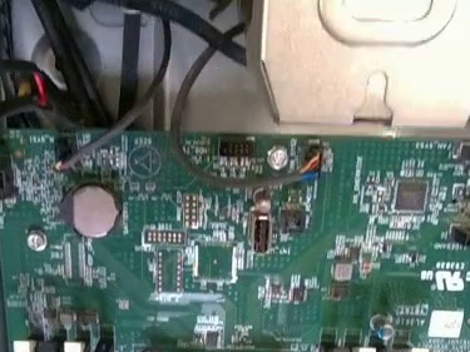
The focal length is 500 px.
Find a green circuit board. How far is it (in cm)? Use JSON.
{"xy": [396, 246], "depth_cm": 19.3}
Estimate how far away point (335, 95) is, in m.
0.10
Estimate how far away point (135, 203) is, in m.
0.19
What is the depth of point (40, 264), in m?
0.20
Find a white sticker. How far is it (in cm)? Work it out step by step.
Pixel: (446, 322)
Edge pixels: (430, 322), (461, 325)
Size in pixels = sqrt((461 - 430)^2 + (325 - 322)^2) = 31 px
Actual size: about 1.3 cm
Depth = focal length * actual size / size in pixels = 500 * 1.3 / 31 = 21.0 cm
